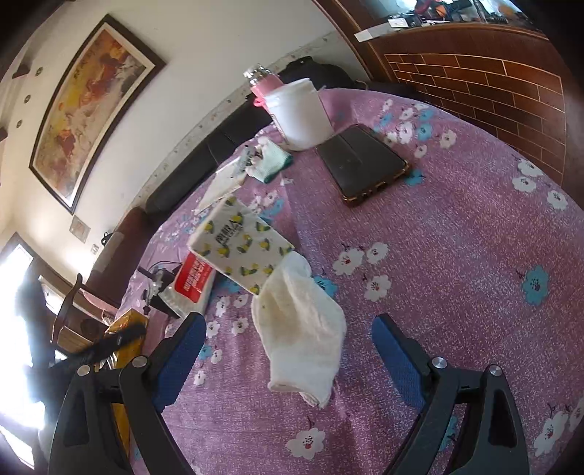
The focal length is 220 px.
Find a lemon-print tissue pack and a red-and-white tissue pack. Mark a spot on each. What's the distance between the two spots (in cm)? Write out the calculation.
Lemon-print tissue pack: pixel (243, 245), depth ≈ 17.2 cm
Red-and-white tissue pack: pixel (192, 283), depth ≈ 25.7 cm
Offset across the image ≈ 9.4 cm
Depth offset = 25.7 − 17.2 = 8.5 cm
Distance = √(offset across the image² + depth offset²) = √(9.4² + 8.5²) = 12.7 cm
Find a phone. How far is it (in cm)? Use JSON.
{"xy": [361, 163], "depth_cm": 22.2}
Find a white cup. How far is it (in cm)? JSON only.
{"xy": [301, 113], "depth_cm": 28.9}
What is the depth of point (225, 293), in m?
0.246
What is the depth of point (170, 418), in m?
0.176
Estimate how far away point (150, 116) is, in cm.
129.2
